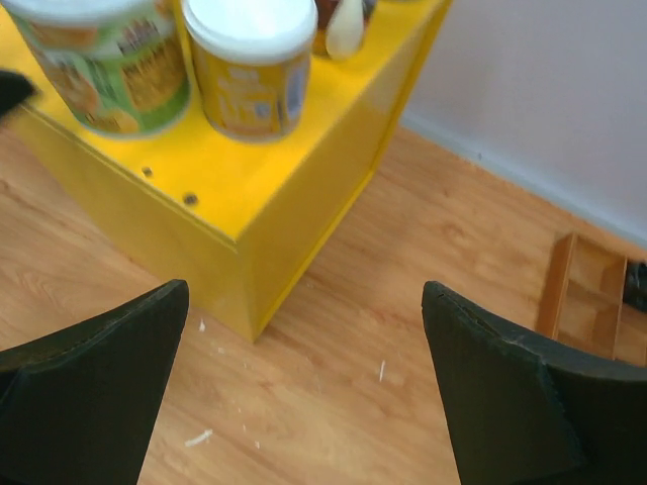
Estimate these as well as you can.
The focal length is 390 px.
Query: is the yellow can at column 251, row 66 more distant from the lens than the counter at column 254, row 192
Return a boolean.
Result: False
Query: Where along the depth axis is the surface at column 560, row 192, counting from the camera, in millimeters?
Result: It's roughly 709 millimeters from the lens.
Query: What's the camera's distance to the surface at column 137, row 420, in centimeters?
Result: The depth is 11.3 centimeters.
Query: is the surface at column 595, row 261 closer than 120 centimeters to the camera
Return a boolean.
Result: True
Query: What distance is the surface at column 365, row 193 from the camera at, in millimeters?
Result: About 654 millimeters.
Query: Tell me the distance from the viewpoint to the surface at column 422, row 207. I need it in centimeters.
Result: It's about 65.7 centimeters away.
